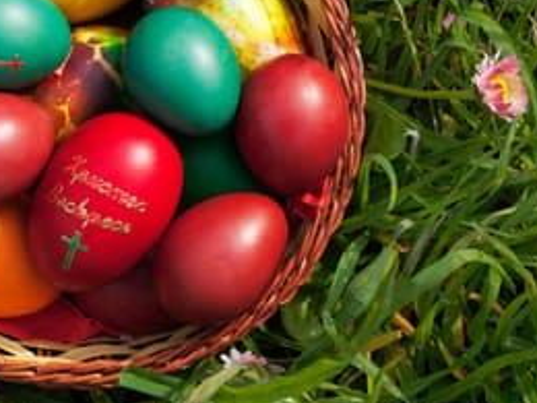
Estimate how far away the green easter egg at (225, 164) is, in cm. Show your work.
Opposite edges: (181, 207), (263, 189)
True span ≈ 3.3 cm
Span in pixels = sqrt((263 - 181)^2 + (207 - 189)^2) = 84 px
Focal length ≈ 1980 px
Depth = focal length * true span / span in pixels = 1980 * 3.3 / 84 = 77.8 cm
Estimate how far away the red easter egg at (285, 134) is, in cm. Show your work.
Opposite edges: (292, 54), (292, 196)
True span ≈ 5.4 cm
Span in pixels = 196 - 54 = 142 px
Depth = focal length * true span / span in pixels = 1980 * 5.4 / 142 = 75.3 cm
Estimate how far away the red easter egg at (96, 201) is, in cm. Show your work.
Opposite edges: (105, 113), (105, 282)
True span ≈ 6.3 cm
Span in pixels = 282 - 113 = 169 px
Depth = focal length * true span / span in pixels = 1980 * 6.3 / 169 = 73.8 cm
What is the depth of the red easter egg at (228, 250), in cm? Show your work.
Opposite edges: (153, 258), (282, 258)
True span ≈ 4.8 cm
Span in pixels = 282 - 153 = 129 px
Depth = focal length * true span / span in pixels = 1980 * 4.8 / 129 = 73.7 cm
